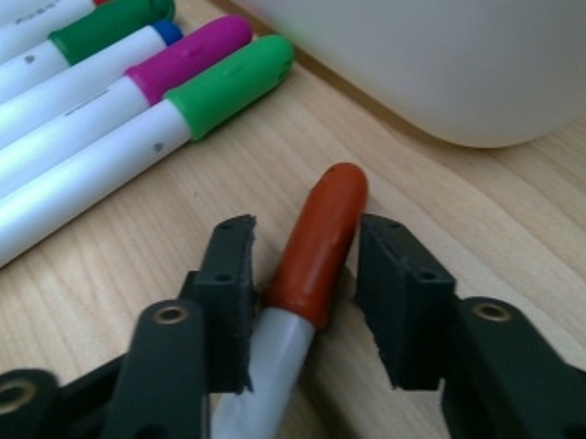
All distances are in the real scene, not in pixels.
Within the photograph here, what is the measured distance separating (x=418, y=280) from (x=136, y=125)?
9.3 cm

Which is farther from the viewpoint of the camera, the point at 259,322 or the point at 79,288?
the point at 79,288

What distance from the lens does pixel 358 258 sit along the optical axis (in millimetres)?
92

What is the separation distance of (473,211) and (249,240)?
74 mm

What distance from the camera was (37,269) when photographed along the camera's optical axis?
0.360 feet

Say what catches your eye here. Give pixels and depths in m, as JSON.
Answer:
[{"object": "table", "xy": [528, 240], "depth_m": 0.120}]

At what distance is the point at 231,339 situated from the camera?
69 mm

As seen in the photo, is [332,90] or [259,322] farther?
[332,90]

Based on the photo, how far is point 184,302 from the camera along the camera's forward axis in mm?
67

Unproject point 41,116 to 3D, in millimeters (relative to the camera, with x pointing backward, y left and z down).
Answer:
(-119, 79, -32)

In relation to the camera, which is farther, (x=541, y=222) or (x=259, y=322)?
(x=541, y=222)

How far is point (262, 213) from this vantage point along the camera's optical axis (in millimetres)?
121

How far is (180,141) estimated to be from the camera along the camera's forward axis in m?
0.122

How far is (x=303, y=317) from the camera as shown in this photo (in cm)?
8.4

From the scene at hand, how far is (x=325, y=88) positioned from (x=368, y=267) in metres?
0.082

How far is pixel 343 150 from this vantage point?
0.433 feet

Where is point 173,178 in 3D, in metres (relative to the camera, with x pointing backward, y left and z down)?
(-0.125, 0.038, -0.013)

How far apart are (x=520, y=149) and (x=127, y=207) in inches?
5.05
